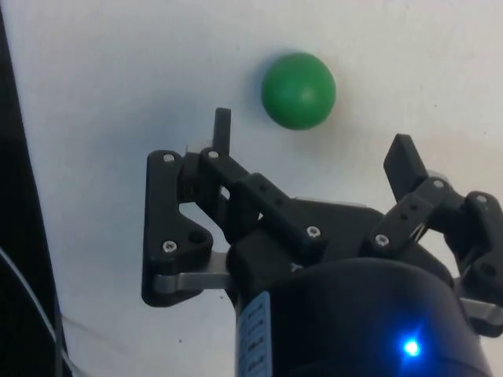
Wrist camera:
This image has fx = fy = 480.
Input: Check whether the ball measures more than 9.2 cm from side to side.
Output: no
